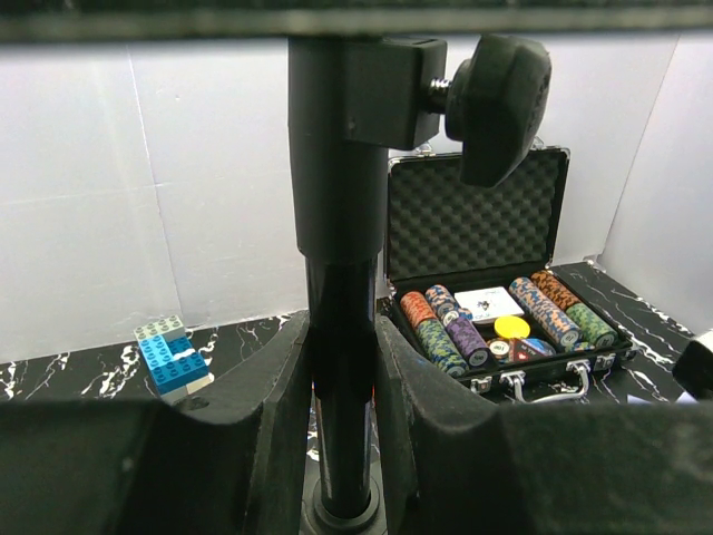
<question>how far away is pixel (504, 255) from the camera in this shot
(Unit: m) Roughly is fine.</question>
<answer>Maybe 0.74 m.</answer>
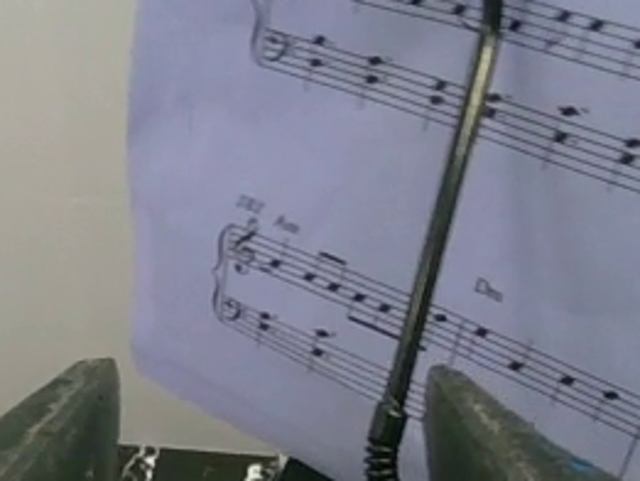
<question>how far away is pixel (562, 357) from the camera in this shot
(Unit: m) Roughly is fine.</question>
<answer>Maybe 0.15 m.</answer>
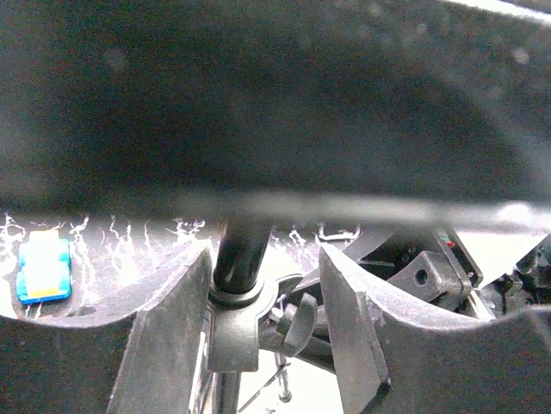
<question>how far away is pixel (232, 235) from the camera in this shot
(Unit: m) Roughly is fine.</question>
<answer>Maybe 0.14 m.</answer>
